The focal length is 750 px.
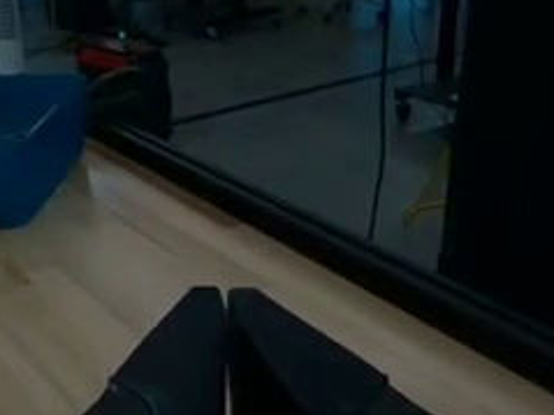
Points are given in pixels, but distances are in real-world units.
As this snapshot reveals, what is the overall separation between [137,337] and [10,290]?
0.096 meters

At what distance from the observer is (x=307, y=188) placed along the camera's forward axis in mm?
2611

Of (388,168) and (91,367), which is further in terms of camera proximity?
(388,168)

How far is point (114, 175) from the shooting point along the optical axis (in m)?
0.605

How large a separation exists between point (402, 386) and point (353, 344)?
3.8 centimetres

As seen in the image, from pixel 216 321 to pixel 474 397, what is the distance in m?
0.297

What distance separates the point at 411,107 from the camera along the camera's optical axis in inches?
133.03

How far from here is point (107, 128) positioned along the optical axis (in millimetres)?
674

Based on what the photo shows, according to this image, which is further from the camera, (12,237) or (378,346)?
(12,237)

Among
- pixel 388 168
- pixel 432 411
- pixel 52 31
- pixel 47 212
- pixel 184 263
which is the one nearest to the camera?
pixel 432 411

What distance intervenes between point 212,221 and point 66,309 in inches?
5.52

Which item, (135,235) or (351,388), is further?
(135,235)

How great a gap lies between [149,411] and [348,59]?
164.09 inches

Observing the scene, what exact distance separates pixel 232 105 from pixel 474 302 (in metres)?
3.107

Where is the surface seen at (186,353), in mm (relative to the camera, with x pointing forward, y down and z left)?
(81, 16, 10)

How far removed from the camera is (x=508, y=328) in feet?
1.282

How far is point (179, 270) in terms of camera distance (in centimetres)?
46.6

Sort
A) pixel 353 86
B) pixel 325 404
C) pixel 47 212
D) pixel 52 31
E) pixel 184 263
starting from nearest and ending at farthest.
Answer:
1. pixel 325 404
2. pixel 184 263
3. pixel 47 212
4. pixel 353 86
5. pixel 52 31

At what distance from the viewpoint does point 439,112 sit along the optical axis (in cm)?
331.8

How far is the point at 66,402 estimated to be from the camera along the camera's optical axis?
34.7 centimetres

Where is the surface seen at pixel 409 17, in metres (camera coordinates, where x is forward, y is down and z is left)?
(4.155, -1.016, -0.684)

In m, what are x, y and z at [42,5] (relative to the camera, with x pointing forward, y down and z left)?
(4.413, -1.238, 1.432)

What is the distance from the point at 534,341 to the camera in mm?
382
